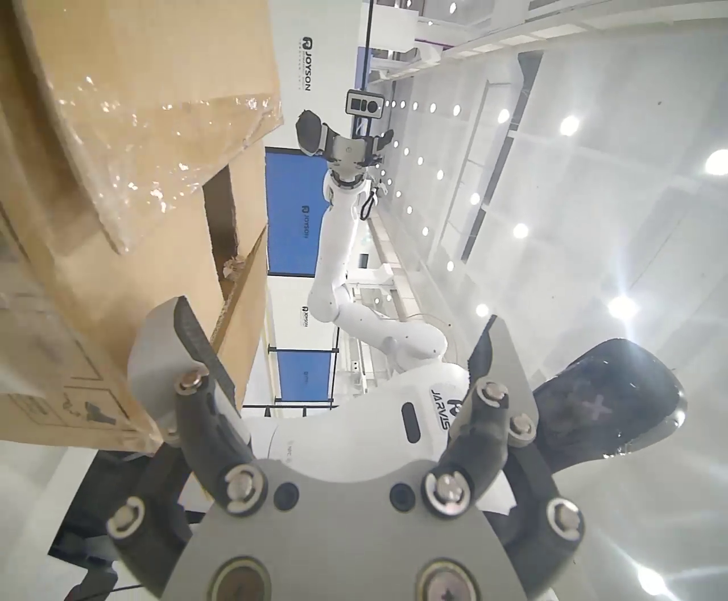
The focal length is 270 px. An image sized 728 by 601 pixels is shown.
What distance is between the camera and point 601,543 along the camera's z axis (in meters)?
3.105

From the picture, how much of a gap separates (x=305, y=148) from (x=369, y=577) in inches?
18.69

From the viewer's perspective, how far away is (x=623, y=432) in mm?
386

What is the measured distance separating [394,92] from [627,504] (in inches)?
355.89

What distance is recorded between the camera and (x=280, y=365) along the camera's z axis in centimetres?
422.2

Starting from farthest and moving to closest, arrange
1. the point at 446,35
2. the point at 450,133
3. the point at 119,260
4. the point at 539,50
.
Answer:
the point at 450,133 > the point at 446,35 > the point at 539,50 > the point at 119,260

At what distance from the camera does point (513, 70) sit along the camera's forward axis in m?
4.213

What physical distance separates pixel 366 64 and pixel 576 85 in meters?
3.370

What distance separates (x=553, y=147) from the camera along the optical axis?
390.2cm

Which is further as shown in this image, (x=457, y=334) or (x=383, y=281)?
(x=383, y=281)

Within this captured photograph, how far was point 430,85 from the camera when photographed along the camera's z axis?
19.312 feet

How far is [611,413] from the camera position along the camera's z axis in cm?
39.5

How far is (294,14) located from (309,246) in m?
2.108

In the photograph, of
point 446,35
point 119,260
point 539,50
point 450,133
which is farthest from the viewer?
point 450,133

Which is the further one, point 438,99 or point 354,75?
point 438,99

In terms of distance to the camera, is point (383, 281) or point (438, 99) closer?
point (438, 99)

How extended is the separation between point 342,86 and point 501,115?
3.805m

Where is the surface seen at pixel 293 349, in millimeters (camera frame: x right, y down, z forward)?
(-833, 672, 4179)

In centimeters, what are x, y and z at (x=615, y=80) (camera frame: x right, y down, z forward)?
(339.1, -284.6, 303.3)

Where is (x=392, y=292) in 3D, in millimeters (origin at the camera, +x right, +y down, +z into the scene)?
(1236, -359, 7586)

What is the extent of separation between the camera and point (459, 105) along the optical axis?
5316 millimetres

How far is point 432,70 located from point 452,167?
7.386 feet

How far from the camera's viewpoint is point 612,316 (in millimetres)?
3586
